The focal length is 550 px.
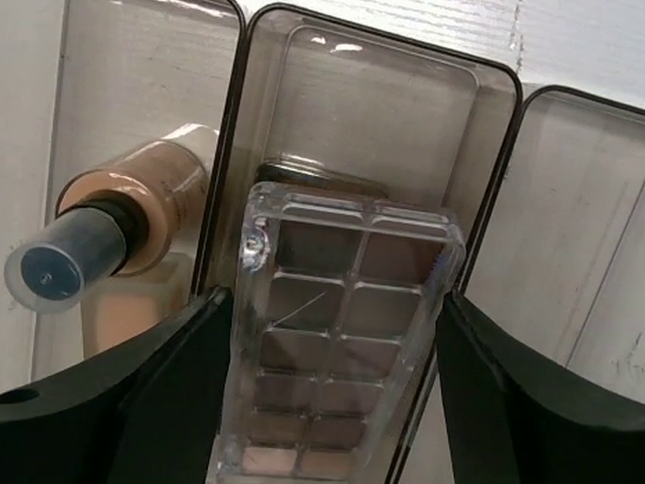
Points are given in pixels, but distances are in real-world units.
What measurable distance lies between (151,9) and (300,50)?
5.7 centimetres

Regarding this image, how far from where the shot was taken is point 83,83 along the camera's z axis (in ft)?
0.70

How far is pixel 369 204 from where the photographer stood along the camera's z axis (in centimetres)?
15.0

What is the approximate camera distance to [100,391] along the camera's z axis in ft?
0.26

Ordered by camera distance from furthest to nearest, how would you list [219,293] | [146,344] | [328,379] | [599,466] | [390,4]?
[390,4] → [328,379] → [219,293] → [146,344] → [599,466]

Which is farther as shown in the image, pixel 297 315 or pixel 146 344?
pixel 297 315

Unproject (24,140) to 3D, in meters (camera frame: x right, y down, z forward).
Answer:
(-0.119, -0.040, 0.223)

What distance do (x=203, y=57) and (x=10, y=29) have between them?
7.3 centimetres

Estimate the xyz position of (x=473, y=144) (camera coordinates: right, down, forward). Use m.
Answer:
(0.060, -0.038, 0.211)

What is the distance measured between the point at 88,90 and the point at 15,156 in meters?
0.04

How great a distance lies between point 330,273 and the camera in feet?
0.49

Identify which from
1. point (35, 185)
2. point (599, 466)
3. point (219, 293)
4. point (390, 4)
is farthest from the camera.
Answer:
point (35, 185)

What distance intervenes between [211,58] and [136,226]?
0.260 feet

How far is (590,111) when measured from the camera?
0.669ft

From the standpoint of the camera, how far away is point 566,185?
0.703 feet

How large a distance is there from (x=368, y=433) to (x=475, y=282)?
0.275ft

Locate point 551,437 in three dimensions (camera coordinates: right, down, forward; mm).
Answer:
(26, 22, 59)

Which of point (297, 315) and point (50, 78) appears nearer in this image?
point (297, 315)

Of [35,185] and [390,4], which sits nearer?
[390,4]

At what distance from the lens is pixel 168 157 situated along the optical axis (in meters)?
0.20

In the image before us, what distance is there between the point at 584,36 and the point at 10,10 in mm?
215

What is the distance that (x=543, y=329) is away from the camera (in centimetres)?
23.4

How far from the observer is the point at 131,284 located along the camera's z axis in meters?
0.21
